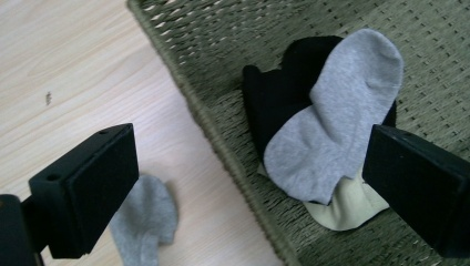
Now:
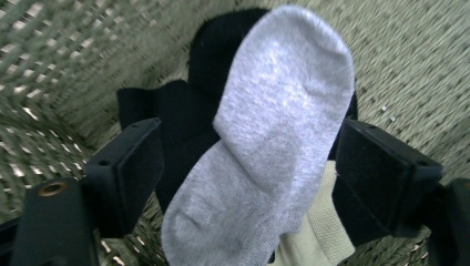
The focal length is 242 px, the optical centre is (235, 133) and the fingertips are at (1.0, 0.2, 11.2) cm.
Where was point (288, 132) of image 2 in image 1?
[355, 106]
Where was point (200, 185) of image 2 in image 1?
[289, 134]
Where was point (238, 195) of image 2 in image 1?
[320, 139]
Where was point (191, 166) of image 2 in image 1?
[285, 120]
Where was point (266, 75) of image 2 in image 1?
[345, 69]
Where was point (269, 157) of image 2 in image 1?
[342, 118]
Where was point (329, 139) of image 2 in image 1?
[380, 118]
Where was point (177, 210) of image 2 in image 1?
[275, 145]
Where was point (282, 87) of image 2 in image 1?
[353, 79]
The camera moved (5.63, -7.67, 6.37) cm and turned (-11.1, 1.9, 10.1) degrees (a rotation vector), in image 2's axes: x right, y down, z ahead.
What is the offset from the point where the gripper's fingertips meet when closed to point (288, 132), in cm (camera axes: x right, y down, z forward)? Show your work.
Match in image 1: (355, 106)
Lens distortion: small
With the camera's turn undone = (355, 106) rotated by (11.1, -1.9, -10.1) degrees = (340, 37)
Parallax in y = 37 - 132 = -95 px
Pixels from centre = 37 - 133 = -96 px
Depth = (focal length * move down - pixels from centre * move ahead) / parallax = (242 * (-7.67) - (-96) * 6.37) / (-95) = (-1856.14 - (-611.52)) / (-95) = -1244.62 / (-95) = 13.1 cm
Right of the camera = (x - centre x) * depth / focal length = (288 - 235) * 13.1 / 242 = 2.9 cm
Down from the camera = (y - centre y) * depth / focal length = (132 - 133) * 13.1 / 242 = -0.1 cm
Offset = (right, down, depth) - fingertips = (2.9, -0.1, 13.1) - (1.0, 0.2, 11.2) = (1.9, -0.3, 1.9) cm
Is that point where the fingertips would close? no
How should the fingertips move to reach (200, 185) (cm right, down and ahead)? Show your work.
Match in image 1: (289, 134)
Lens distortion: small
With the camera's turn undone = (289, 134) rotated by (11.1, -1.9, -10.1) degrees = (277, 78)
Parallax in y = 78 - 185 = -107 px
Pixels from centre = 78 - 133 = -55 px
Depth = (focal length * move down - pixels from centre * move ahead) / parallax = (242 * (-7.67) - (-55) * 6.37) / (-107) = (-1856.14 - (-350.35)) / (-107) = -1505.79 / (-107) = 14.1 cm
Right of the camera = (x - centre x) * depth / focal length = (200 - 235) * 14.1 / 242 = -2.0 cm
Down from the camera = (y - centre y) * depth / focal length = (185 - 133) * 14.1 / 242 = 3.0 cm
Offset = (right, down, depth) - fingertips = (-2.0, 3.0, 14.1) - (1.0, 0.2, 11.2) = (-3.0, 2.8, 2.9) cm
Is that point where the fingertips would close? no
